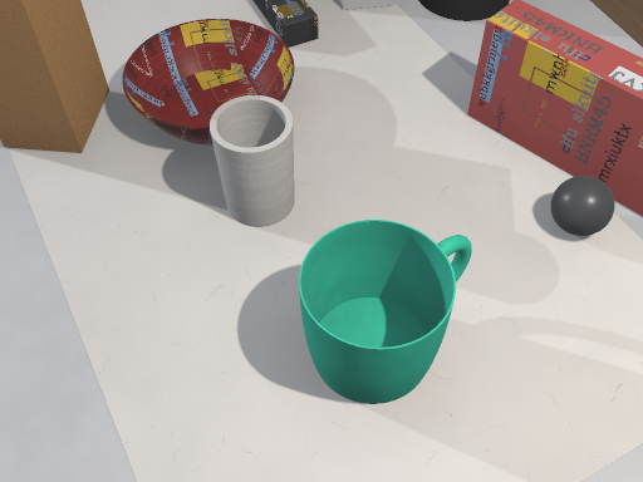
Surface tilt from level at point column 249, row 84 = 1 degree
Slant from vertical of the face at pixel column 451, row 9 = 0 degrees
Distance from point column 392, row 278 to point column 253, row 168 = 117 millimeters
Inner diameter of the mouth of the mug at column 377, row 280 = 86 millimeters
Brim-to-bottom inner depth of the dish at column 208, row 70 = 36 millimeters
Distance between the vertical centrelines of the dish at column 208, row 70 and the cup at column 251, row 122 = 115 millimeters
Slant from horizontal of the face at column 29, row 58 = 90 degrees
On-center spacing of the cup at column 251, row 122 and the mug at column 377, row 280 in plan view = 150 millimeters
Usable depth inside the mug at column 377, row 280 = 75 millimeters
